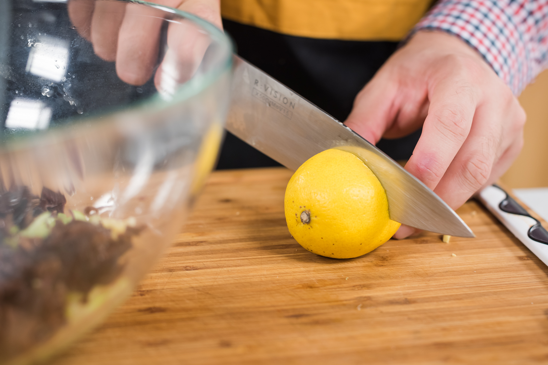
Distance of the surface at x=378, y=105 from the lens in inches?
16.2
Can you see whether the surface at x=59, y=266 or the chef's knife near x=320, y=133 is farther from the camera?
chef's knife near x=320, y=133
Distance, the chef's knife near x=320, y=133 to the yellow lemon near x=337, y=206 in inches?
2.4
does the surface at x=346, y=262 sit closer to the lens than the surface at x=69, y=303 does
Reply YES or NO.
NO
